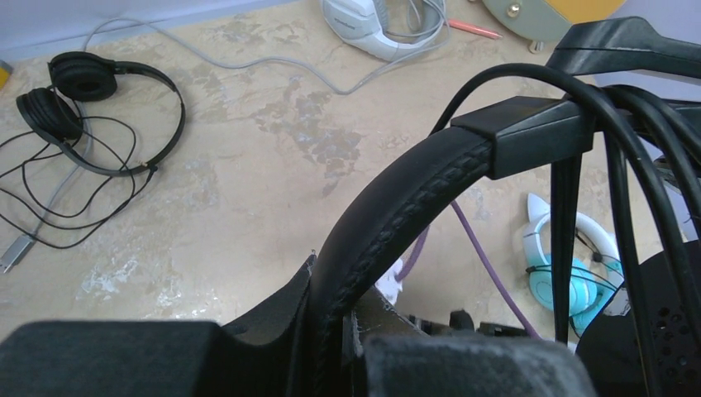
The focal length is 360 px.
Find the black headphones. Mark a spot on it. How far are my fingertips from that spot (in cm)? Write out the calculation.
Where the fingertips would meet: pixel (337, 262), depth ≈ 14.8 cm
Black headphones: pixel (81, 72), depth ≈ 44.8 cm
Ahead = object depth − fingertip depth = 44.8 − 14.8 = 30.0 cm
Right of the fingertips ≈ -34.2 cm
Down from the fingertips ≈ -19.0 cm
Distance = √(ahead² + right² + down²) = √(30.0² + (-34.2)² + (-19.0)²) = 49.3 cm
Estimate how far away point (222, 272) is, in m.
0.478
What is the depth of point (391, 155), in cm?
56.4
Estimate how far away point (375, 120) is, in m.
0.575
